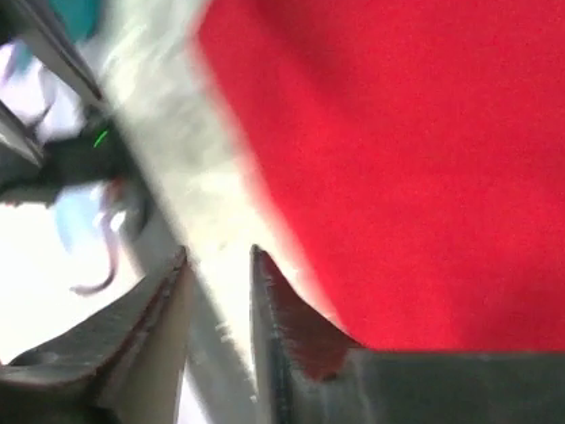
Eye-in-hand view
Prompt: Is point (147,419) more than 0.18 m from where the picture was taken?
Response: no

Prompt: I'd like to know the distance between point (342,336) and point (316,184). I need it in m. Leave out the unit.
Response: 0.173

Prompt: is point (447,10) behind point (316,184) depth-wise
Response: no

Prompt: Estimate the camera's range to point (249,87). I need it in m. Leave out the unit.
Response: 0.287

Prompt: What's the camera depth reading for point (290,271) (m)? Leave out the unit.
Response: 0.323

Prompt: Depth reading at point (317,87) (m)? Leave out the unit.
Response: 0.238

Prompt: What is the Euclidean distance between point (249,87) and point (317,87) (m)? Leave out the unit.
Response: 0.060

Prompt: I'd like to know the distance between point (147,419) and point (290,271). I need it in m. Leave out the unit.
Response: 0.234

